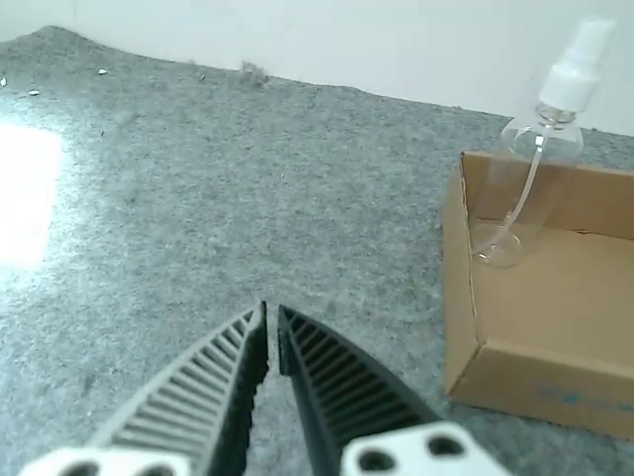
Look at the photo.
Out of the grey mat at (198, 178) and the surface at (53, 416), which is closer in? the surface at (53, 416)
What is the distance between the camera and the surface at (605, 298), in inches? approx. 10.9 in
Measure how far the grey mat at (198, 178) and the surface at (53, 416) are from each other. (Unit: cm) approx. 18.7 cm
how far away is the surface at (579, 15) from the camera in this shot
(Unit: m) approx. 0.361 m
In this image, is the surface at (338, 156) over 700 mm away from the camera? no
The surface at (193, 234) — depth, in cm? approx. 29.9 cm
